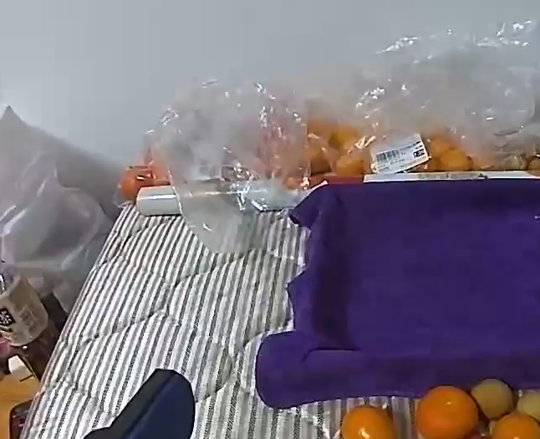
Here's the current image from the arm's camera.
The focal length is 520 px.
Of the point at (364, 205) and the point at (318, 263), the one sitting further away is the point at (364, 205).
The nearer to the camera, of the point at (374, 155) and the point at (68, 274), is the point at (374, 155).
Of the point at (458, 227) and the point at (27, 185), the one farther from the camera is the point at (27, 185).
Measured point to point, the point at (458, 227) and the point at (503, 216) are 47mm apart.
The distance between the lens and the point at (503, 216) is 447mm.
